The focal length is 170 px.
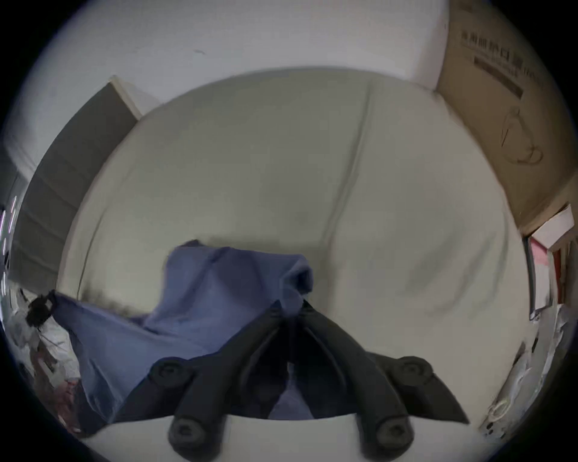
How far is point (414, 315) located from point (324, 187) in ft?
0.53

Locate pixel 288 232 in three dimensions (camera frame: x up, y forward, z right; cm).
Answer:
(-0.1, 16.4, -0.1)

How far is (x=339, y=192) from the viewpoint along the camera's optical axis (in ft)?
0.58

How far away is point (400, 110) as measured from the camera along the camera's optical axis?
0.24 meters

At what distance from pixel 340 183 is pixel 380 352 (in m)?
0.17

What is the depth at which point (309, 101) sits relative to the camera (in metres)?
0.27

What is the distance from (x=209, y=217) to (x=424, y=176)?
0.910 ft

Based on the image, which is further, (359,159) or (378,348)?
(359,159)

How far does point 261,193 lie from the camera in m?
0.19

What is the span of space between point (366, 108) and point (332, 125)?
10.3cm

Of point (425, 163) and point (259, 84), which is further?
point (259, 84)

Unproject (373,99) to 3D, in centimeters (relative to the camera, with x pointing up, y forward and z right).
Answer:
(28.0, 26.3, 17.9)

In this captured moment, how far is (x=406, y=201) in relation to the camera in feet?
0.53

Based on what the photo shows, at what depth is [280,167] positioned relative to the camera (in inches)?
7.88

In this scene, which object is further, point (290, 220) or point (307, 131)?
point (307, 131)

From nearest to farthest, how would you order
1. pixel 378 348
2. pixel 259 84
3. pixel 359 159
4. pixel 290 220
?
pixel 378 348 → pixel 290 220 → pixel 359 159 → pixel 259 84

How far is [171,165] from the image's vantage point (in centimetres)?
24.9

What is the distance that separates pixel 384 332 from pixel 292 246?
0.380ft

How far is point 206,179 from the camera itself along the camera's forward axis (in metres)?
0.21

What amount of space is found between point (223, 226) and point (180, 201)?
0.09 meters

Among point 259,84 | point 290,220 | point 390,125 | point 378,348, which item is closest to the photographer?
point 378,348

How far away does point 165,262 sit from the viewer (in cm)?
16.9

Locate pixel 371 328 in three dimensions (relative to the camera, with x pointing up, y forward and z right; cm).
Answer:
(-8.3, 12.0, 7.0)
